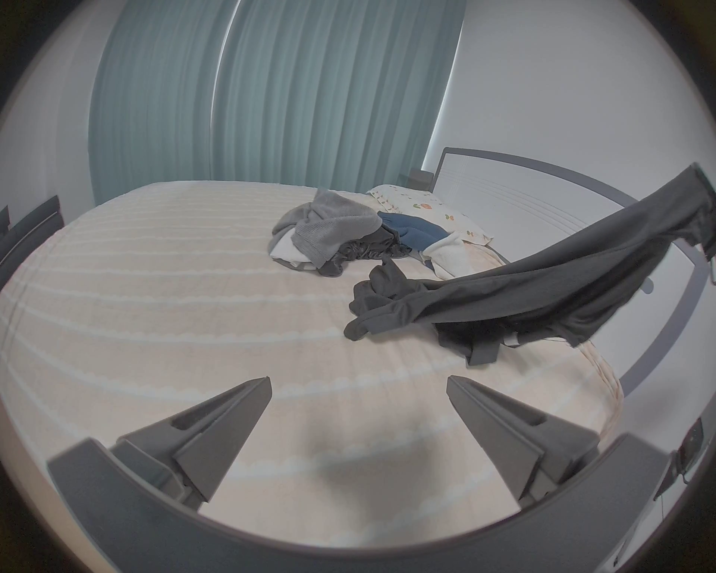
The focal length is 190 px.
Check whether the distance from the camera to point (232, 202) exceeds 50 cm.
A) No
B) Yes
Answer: B
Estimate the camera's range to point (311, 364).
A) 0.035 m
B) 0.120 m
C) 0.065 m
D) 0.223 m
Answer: D
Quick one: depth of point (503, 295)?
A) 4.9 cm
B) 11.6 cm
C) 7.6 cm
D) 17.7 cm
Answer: D
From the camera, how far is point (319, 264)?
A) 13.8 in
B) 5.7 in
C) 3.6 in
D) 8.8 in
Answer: A
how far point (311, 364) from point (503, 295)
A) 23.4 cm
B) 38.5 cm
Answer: A
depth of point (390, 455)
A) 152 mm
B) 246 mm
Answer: A
